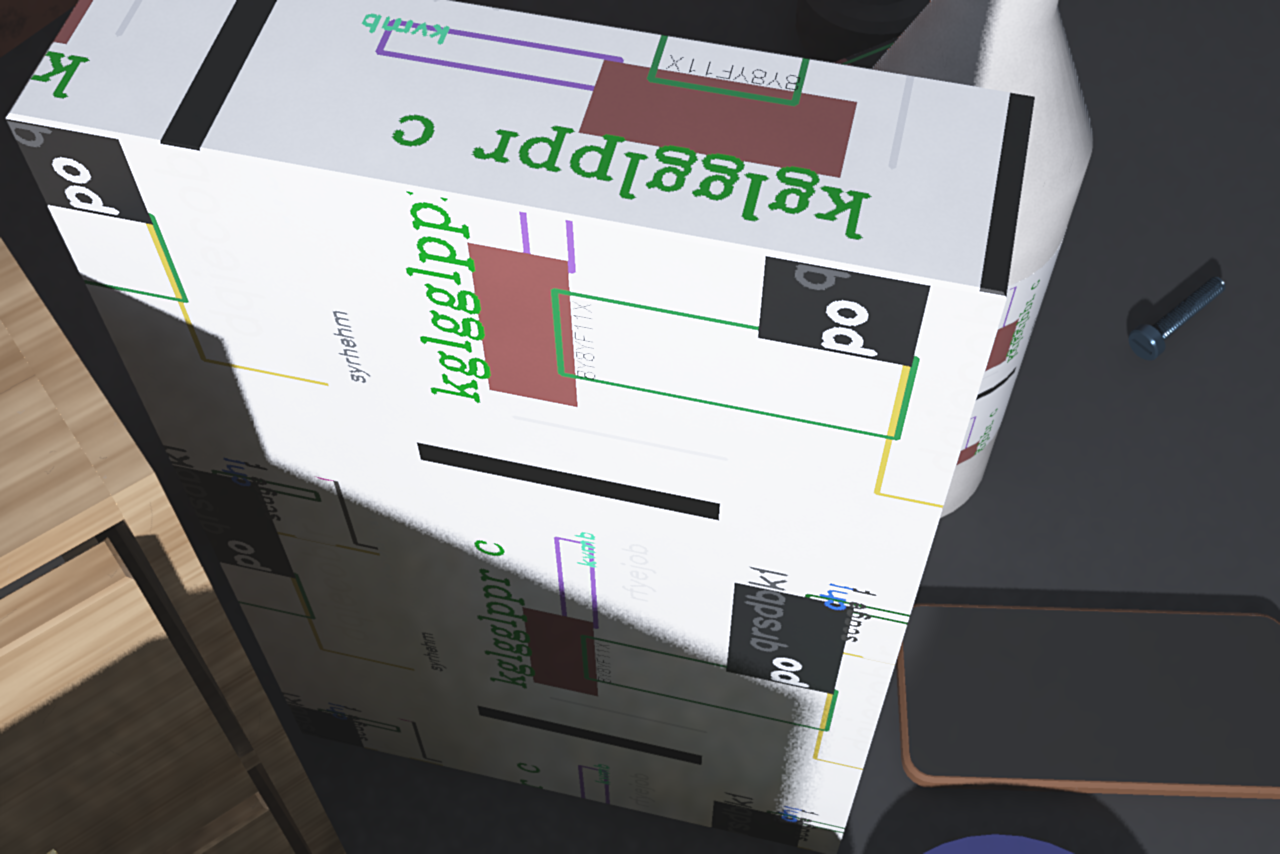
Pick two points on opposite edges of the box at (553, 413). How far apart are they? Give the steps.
Physical size ≈ 19.8 cm
Endpoints: (113, 341), (950, 478)
Size in the image = √((950 - 113)² + (478 - 341)²) = 848 px
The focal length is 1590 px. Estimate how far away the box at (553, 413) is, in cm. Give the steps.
Distance = focal length · physical size / size in the image = 1590 · 19.8 / 848 = 37.1 cm
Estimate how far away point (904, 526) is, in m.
0.365
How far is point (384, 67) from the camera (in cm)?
32.3
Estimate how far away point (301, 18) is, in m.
0.331
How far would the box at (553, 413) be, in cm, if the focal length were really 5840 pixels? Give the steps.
Distance = focal length · physical size / size in the image = 5840 · 19.8 / 848 = 136.4 cm
